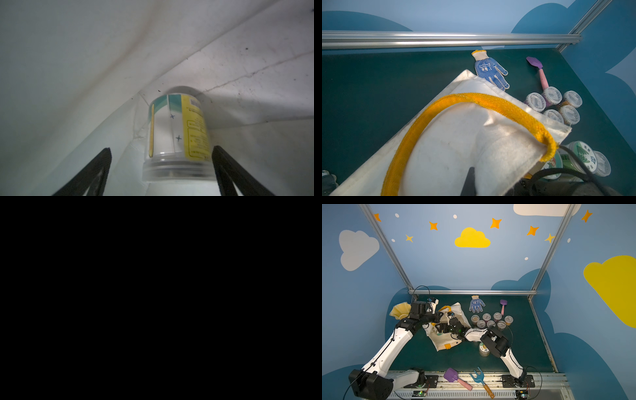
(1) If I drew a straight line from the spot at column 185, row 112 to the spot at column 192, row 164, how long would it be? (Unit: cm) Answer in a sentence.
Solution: The spot at column 192, row 164 lies at a distance from the spot at column 185, row 112 of about 4.8cm.
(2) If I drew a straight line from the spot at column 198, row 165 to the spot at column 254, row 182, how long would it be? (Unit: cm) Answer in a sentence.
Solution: The spot at column 254, row 182 lies at a distance from the spot at column 198, row 165 of about 4.3cm.
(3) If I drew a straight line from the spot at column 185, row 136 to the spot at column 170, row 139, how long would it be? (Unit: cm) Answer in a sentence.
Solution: The spot at column 170, row 139 lies at a distance from the spot at column 185, row 136 of about 1.5cm.
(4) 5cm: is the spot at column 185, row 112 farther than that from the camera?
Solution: yes
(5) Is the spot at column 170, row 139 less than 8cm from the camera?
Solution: no
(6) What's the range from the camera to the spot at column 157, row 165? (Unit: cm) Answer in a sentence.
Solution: The estimated depth of the spot at column 157, row 165 from the camera is 10.5cm.
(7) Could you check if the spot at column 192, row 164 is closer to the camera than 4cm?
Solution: no
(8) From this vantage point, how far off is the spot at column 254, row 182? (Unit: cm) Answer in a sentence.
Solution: From where the picture was taken, the spot at column 254, row 182 is about 6.0cm away.
